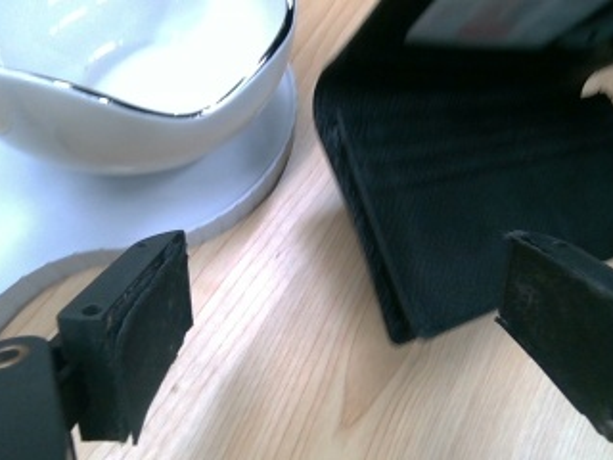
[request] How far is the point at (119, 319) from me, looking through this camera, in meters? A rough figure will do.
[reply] About 0.07 m.
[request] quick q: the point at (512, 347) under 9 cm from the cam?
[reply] Nope.
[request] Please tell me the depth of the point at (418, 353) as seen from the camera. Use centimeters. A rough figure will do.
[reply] About 18 cm.
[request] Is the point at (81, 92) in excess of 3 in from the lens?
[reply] Yep.
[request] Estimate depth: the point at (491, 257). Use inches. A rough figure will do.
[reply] About 6 in.
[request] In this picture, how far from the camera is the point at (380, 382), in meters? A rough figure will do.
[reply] About 0.17 m.
